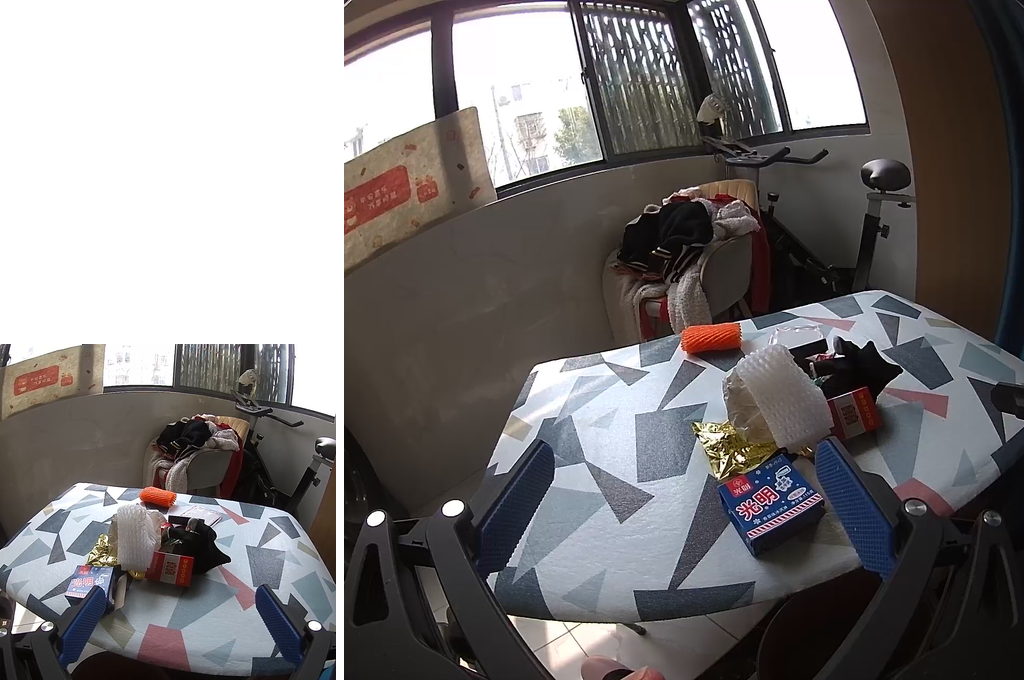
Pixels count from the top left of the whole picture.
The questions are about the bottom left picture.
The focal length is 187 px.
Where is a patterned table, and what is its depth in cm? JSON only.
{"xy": [212, 614], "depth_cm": 30.9}
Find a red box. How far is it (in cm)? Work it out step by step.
Location: (172, 568)
Edge pixels: (166, 583), (172, 554)
Span in the image = √((172 - 166)² + (583 - 554)²) = 30 px
True span ≈ 5.6 cm
Depth = focal length · true span / span in the image = 187 · 5.6 / 30 = 34.9 cm
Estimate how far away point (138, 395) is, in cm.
101.8
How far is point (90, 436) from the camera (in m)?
1.062
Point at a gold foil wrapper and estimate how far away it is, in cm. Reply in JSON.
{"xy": [102, 554], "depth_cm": 38.8}
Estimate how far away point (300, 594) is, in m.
0.337
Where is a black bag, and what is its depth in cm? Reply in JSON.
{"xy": [199, 544], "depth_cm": 38.0}
